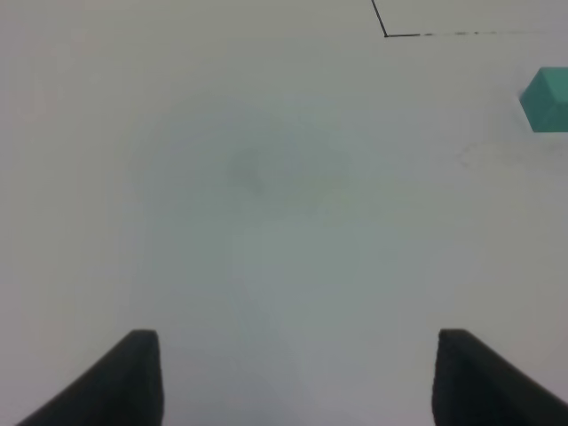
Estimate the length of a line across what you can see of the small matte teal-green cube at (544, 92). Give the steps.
Real size ≈ 5.3 cm
Opposite edges: (544, 67), (544, 131)
Size in pixels = 131 - 67 = 64 px
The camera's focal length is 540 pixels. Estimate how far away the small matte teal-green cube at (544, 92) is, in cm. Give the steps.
Depth = focal length * real size / size in pixels = 540 * 5.3 / 64 = 44.7 cm
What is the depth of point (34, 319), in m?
0.352
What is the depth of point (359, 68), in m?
0.499
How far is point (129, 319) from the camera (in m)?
0.357
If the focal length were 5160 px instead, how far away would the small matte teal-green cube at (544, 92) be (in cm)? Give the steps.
Depth = focal length * real size / size in pixels = 5160 * 5.3 / 64 = 427.3 cm
